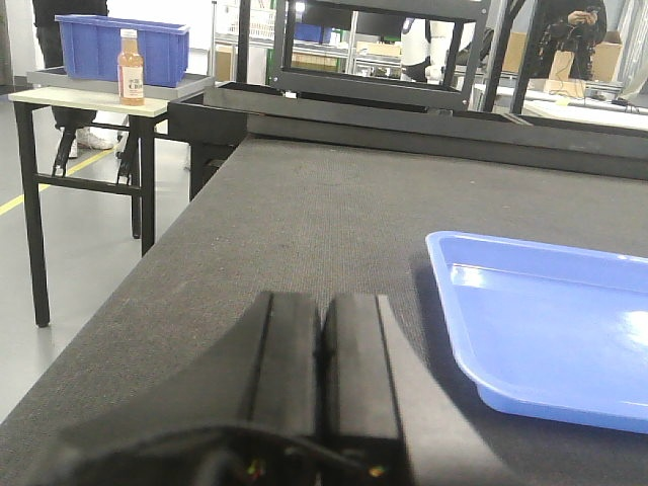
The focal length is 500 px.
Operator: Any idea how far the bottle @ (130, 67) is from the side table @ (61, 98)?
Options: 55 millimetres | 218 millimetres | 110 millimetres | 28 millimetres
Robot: 218 millimetres
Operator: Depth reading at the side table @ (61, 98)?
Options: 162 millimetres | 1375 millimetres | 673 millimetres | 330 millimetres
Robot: 1375 millimetres
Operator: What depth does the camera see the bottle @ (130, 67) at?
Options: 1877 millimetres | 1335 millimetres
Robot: 1335 millimetres
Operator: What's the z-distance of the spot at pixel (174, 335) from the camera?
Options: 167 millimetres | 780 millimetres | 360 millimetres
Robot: 360 millimetres
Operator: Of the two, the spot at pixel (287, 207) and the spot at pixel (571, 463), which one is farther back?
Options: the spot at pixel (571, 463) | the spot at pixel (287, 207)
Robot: the spot at pixel (287, 207)
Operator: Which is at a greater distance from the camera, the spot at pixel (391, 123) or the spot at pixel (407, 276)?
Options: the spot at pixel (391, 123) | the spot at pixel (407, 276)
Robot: the spot at pixel (391, 123)
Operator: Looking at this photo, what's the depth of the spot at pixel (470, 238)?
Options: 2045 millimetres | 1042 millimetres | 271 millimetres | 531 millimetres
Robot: 531 millimetres
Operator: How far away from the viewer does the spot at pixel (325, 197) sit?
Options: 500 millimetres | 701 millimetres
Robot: 701 millimetres
